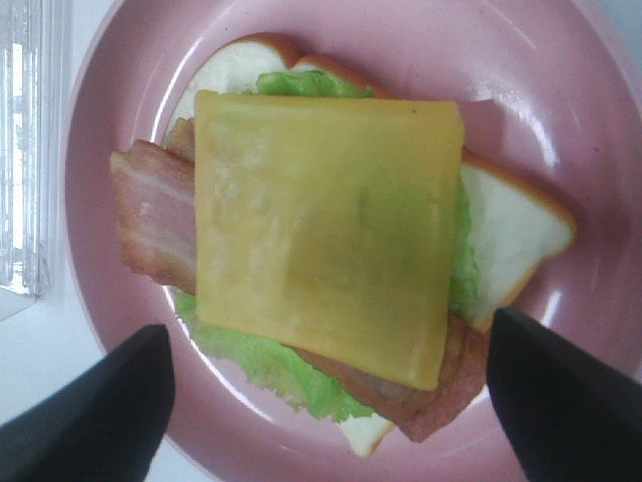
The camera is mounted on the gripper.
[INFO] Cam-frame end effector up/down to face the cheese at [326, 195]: up
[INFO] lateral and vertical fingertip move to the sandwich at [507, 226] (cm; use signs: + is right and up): [+5, +2]
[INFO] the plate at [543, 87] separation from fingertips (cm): 10
